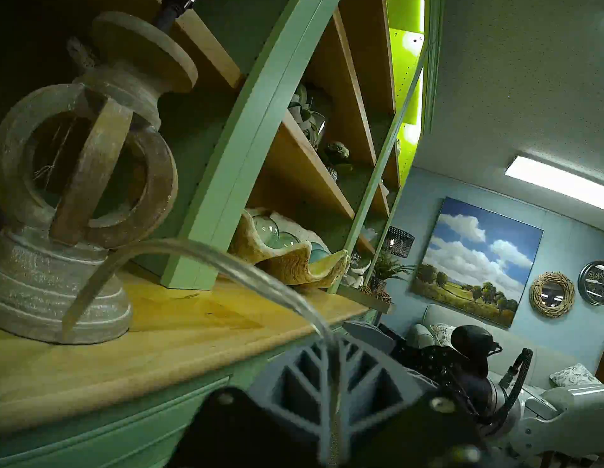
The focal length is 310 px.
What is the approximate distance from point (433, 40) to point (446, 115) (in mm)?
1427

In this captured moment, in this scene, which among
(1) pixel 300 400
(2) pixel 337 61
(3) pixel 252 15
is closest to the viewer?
(1) pixel 300 400

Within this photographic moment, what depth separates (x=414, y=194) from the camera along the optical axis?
3792mm

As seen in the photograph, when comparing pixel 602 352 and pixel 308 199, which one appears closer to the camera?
pixel 308 199

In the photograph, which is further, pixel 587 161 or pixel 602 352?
pixel 602 352

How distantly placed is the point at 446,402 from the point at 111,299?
0.240 metres

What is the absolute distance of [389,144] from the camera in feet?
4.565

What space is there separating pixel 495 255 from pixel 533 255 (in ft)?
1.570

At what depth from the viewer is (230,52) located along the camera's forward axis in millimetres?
473

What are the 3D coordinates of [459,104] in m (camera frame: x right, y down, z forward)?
(1.332, -1.123, 2.472)

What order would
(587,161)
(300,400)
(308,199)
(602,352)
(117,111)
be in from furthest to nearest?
1. (602,352)
2. (587,161)
3. (308,199)
4. (117,111)
5. (300,400)

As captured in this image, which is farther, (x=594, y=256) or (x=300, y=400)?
(x=594, y=256)

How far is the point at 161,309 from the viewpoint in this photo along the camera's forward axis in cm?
33.3

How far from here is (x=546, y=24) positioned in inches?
55.09

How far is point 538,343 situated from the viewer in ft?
10.205

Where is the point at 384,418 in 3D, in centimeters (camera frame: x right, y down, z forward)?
(1.9, 4.2, 6.5)

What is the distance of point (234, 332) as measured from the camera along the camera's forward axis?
35.2 centimetres

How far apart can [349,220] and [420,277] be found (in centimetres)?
264.4

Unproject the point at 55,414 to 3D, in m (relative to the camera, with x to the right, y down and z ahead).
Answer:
(-0.129, 0.090, 0.134)

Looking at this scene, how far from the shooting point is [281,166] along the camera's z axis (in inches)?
36.42

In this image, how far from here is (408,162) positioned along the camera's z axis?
2237 millimetres

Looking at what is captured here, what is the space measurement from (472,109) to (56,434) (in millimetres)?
3055

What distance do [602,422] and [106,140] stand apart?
0.585m
